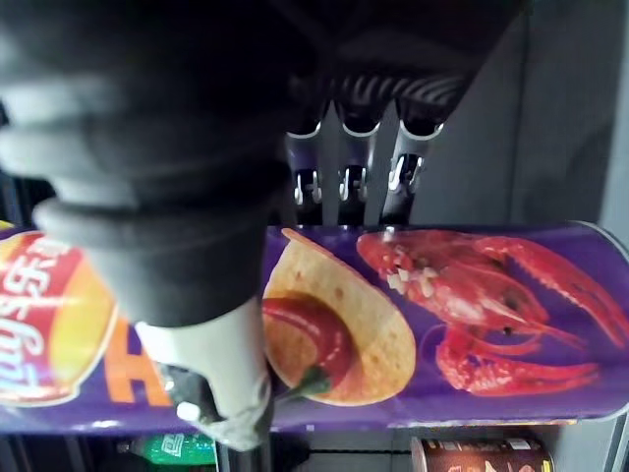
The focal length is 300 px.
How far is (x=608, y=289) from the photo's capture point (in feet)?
0.318

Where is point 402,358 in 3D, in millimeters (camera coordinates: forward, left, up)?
(94, -30, -35)

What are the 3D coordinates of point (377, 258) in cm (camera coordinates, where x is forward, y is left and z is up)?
(10.0, -2.4, -0.4)

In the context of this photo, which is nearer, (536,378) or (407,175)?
(536,378)

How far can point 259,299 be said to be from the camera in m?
0.070

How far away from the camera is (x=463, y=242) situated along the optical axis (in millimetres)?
103

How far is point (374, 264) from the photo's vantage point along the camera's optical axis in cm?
9.9

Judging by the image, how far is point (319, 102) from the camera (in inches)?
3.03

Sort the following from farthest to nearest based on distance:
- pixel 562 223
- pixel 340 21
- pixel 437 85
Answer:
pixel 562 223, pixel 437 85, pixel 340 21

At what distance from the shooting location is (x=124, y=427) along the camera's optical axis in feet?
0.299

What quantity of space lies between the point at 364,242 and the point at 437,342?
0.040 metres

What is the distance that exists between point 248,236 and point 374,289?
5.5 centimetres

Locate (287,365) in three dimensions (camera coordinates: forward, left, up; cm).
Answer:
(8.9, 0.6, -3.6)

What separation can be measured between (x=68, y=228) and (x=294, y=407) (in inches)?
2.98

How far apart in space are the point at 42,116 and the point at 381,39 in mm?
62

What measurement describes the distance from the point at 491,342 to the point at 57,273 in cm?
13.9

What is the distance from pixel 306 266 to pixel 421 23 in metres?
0.069

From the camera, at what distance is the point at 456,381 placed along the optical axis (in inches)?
3.68

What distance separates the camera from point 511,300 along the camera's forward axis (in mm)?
96

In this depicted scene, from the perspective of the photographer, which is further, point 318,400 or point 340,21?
point 318,400

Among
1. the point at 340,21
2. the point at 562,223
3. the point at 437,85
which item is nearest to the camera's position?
the point at 340,21

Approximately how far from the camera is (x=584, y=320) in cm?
9.5
